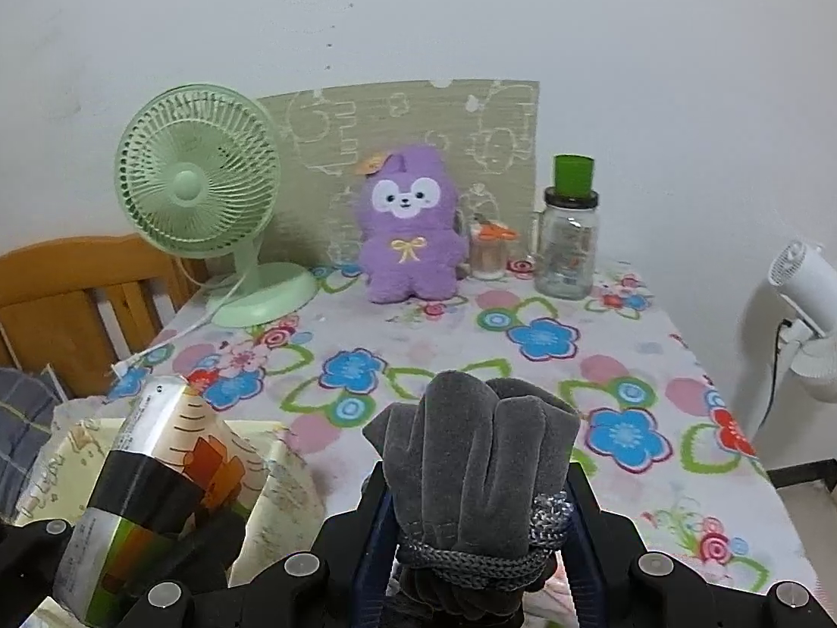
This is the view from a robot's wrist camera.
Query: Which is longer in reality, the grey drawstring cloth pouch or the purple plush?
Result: The purple plush
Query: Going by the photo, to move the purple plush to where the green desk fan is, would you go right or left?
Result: Left
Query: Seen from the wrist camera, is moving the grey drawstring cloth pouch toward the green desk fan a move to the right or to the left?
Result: Left
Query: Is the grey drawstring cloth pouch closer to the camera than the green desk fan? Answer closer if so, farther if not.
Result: Closer
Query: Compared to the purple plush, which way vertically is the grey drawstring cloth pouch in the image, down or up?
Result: Down
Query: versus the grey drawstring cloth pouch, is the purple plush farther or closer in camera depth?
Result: Farther
